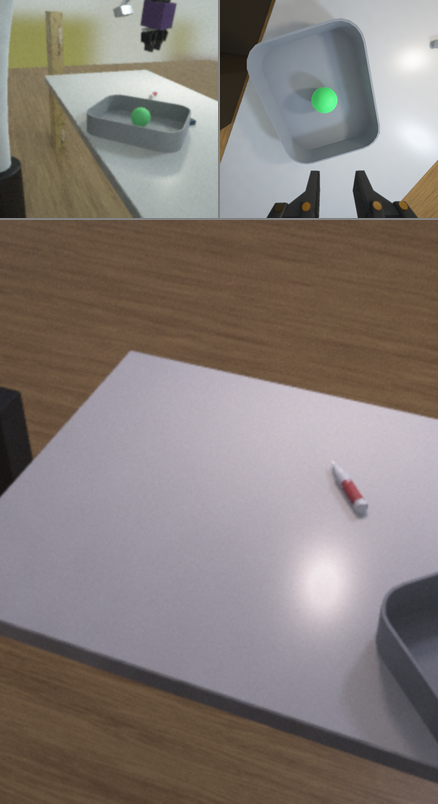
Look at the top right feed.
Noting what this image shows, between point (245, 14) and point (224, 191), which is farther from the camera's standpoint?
point (245, 14)

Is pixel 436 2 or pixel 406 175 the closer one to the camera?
pixel 436 2

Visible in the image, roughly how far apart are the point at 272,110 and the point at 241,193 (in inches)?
12.28

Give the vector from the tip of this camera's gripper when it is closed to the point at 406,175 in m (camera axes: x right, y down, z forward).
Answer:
(0.246, 0.159, 0.313)

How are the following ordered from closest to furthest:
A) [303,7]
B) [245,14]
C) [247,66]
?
1. [247,66]
2. [303,7]
3. [245,14]

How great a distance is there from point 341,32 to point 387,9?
0.344ft

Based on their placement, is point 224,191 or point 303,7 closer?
point 303,7

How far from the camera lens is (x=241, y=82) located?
992 mm

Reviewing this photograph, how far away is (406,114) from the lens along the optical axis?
13.54 inches

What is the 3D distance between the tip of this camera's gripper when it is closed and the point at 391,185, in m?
0.424

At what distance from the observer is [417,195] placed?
5.300 ft

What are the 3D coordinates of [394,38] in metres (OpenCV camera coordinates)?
(0.145, -0.154, 0.283)

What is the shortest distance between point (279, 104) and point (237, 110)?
3.431ft

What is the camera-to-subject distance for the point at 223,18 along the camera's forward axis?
58.7cm

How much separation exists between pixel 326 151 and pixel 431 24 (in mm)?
373

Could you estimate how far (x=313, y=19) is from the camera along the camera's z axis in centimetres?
26.0

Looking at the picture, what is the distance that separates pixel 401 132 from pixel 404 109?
0.217ft

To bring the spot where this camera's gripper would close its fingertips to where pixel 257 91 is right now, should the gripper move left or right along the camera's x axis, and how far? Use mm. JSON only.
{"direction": "left", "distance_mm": 140}

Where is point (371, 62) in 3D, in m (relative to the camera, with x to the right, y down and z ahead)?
(0.098, -0.106, 0.295)

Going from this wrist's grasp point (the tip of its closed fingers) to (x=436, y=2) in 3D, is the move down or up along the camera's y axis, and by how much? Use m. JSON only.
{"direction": "up", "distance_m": 0.278}

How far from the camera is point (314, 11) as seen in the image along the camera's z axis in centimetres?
25.6

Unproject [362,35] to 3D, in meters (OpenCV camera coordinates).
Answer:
(0.059, -0.129, 0.225)

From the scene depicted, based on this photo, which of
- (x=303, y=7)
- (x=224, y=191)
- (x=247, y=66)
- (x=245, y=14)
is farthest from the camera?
(x=245, y=14)

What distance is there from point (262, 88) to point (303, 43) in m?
0.125

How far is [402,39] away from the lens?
0.284 meters

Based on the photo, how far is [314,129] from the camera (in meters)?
0.335

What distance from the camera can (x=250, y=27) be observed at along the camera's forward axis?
2.599ft
